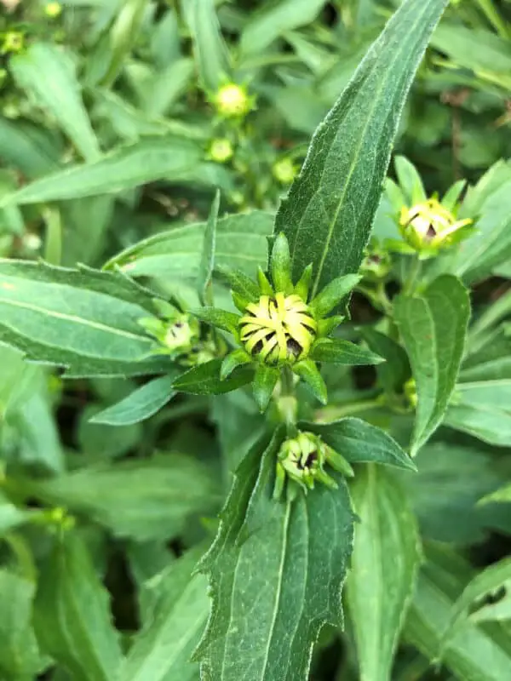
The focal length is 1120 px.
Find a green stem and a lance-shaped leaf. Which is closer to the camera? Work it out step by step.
Green stem: at (288, 401), depth: about 22.6 cm
Lance-shaped leaf: at (135, 495), depth: about 30.5 cm
Compare the depths: 22.6 < 30.5
Answer: green stem
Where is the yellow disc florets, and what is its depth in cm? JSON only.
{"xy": [278, 329], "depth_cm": 19.3}
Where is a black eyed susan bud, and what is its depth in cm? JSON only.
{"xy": [307, 463], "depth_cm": 21.7}
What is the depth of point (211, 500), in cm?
30.3
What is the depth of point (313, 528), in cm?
21.8
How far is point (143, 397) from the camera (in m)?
0.223
